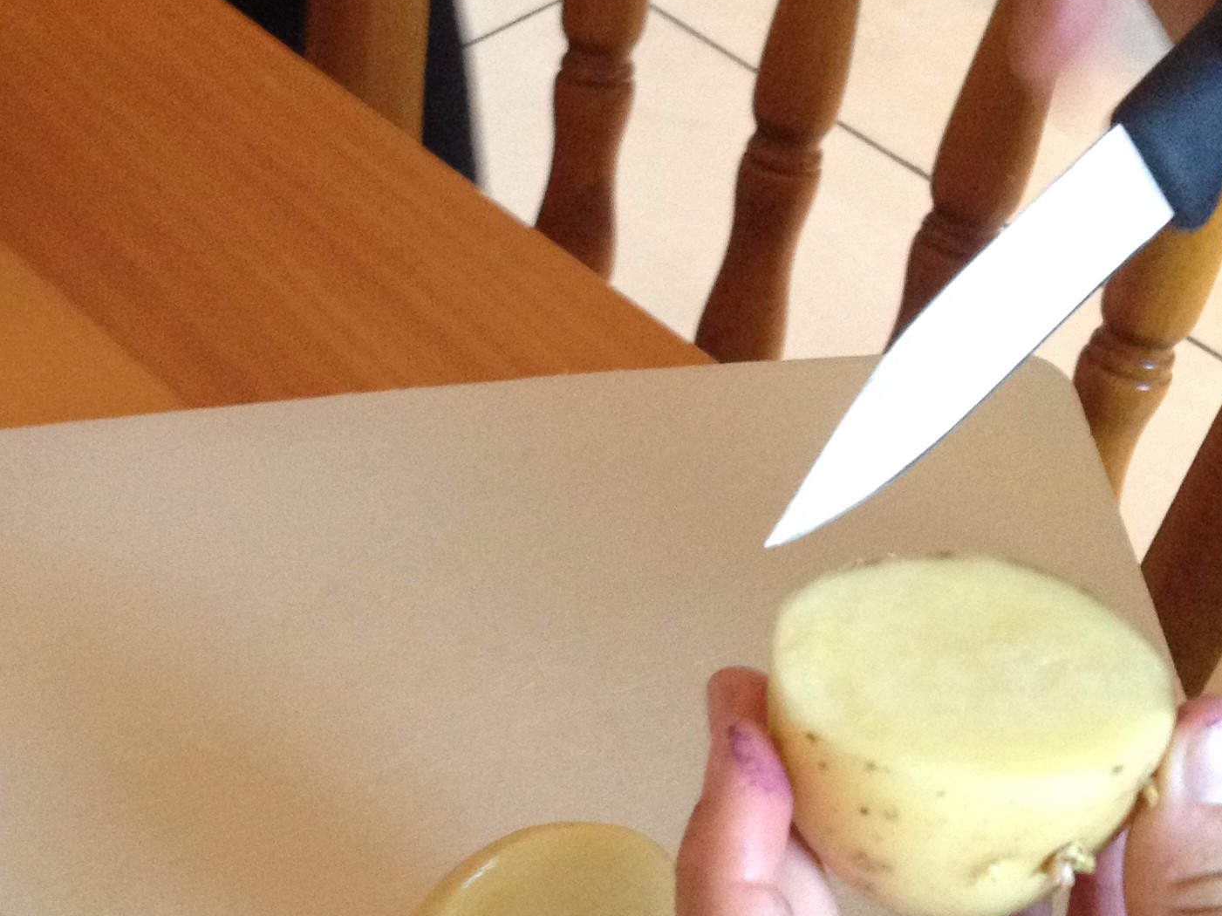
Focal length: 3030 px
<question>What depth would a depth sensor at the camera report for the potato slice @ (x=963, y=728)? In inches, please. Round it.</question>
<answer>17</answer>
